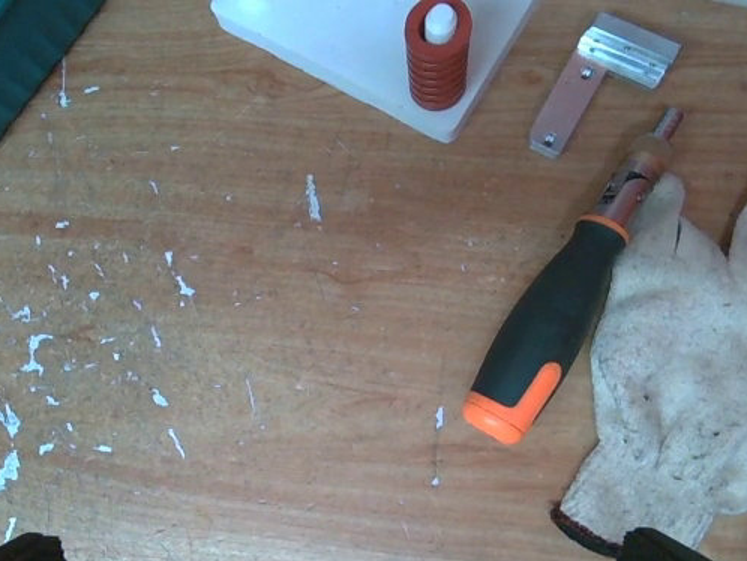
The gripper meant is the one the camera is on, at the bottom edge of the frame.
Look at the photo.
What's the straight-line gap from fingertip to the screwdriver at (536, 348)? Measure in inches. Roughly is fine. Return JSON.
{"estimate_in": 8}
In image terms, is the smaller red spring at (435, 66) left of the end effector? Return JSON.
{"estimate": false}
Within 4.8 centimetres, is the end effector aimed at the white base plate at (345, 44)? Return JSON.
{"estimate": false}
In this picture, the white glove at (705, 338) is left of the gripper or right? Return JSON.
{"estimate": "right"}
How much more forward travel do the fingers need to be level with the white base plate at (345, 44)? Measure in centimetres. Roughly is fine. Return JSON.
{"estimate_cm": 29}
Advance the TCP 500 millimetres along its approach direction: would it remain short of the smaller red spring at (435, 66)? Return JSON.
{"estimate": false}
